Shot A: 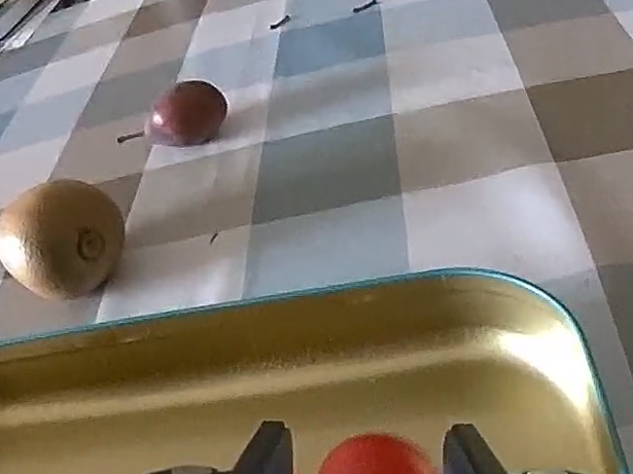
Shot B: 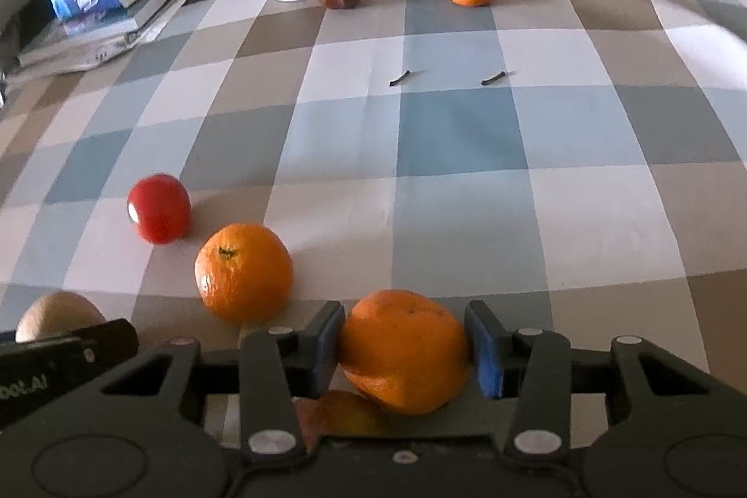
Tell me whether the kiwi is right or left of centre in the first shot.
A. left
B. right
A
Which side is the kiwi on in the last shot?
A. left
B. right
A
